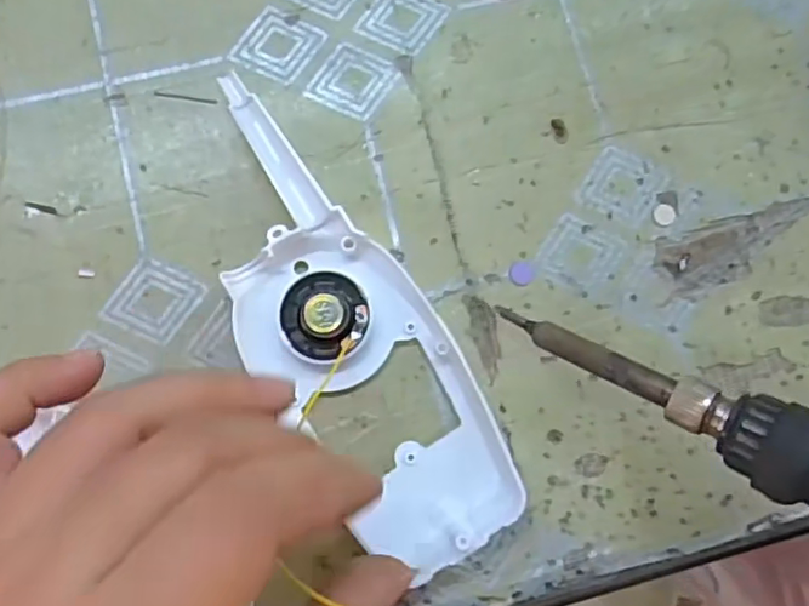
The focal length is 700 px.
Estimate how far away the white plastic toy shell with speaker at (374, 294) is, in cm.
22.4
